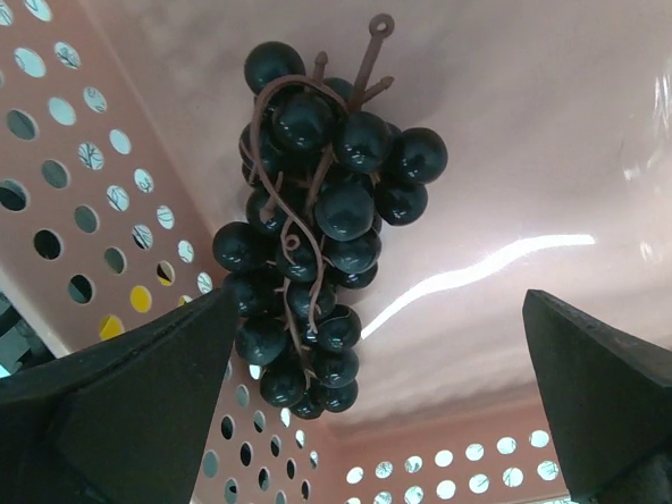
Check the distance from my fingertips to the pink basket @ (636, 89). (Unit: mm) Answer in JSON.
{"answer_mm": 114}
